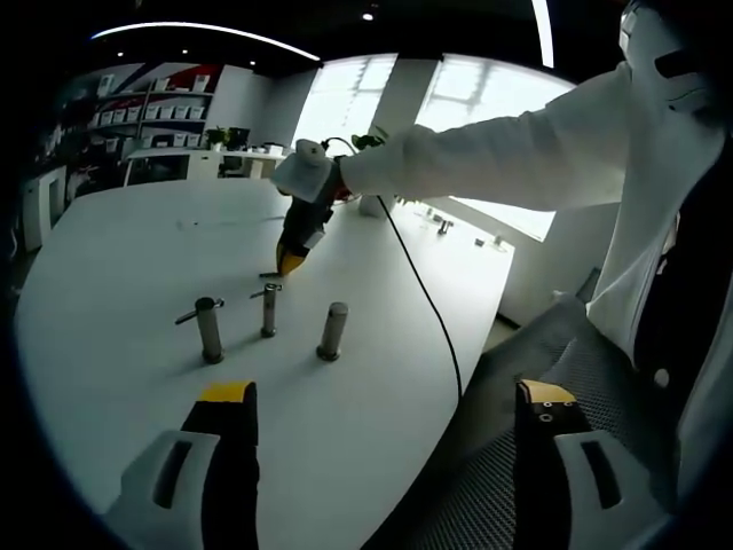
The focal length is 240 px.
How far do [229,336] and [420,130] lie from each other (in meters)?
0.314

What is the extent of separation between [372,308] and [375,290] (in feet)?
0.189

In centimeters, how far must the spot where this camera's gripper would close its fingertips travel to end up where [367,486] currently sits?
10.7

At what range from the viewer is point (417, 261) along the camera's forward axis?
2.031 ft

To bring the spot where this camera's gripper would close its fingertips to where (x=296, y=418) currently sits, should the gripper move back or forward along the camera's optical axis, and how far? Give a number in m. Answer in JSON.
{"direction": "forward", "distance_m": 0.060}

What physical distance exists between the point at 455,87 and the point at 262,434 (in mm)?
3145

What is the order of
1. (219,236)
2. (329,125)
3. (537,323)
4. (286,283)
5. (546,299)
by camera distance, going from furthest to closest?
(329,125) > (546,299) > (219,236) > (286,283) > (537,323)

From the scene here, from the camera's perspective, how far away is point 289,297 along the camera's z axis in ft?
1.060

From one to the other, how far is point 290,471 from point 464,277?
0.606 metres

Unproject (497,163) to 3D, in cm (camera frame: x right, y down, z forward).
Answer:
(11.8, -12.0, 21.0)

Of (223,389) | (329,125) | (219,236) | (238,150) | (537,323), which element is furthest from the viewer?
(329,125)

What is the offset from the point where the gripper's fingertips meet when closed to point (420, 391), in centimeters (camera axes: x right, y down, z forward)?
(3.9, 6.6, 13.4)

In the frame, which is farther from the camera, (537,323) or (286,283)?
(286,283)

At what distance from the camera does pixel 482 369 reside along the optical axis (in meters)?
0.319

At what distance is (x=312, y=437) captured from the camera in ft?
0.542

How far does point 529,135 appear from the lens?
6.96 inches

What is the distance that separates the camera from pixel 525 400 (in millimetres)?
88

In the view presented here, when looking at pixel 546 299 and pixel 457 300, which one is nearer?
pixel 457 300

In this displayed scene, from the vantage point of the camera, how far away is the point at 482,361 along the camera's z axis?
0.337 meters

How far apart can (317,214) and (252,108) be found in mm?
5637

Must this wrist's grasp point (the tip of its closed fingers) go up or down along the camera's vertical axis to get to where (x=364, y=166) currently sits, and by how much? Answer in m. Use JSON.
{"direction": "up", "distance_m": 0.197}

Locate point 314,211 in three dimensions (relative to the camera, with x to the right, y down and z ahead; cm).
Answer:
(-9.1, -9.1, 30.5)

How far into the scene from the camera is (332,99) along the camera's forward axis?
9.876 feet

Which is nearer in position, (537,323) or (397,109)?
(537,323)

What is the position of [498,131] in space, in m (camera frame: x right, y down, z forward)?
(0.120, -0.154, 0.196)

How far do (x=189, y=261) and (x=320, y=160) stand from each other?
26.7 cm

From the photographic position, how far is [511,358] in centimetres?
29.0
